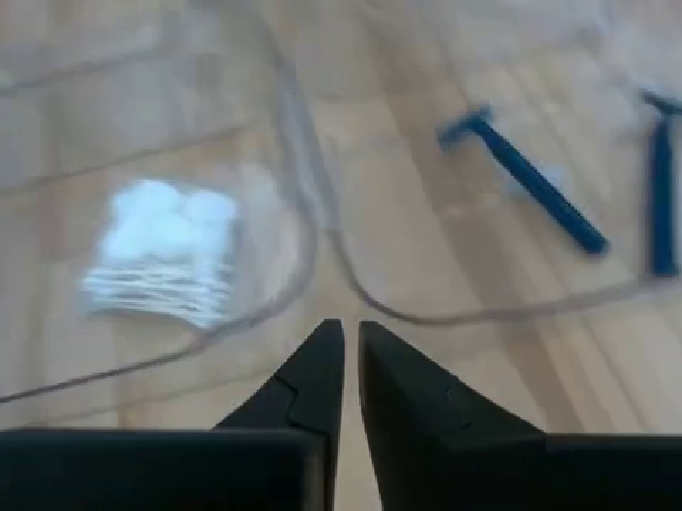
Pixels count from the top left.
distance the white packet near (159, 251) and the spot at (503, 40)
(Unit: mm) 284 mm.
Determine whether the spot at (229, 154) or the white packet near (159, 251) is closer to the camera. The white packet near (159, 251).
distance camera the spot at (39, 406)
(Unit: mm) 249 mm.
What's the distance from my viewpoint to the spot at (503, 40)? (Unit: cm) 34.3 cm.
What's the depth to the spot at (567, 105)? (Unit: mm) 314 mm.
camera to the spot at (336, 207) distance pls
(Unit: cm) 29.2 cm.
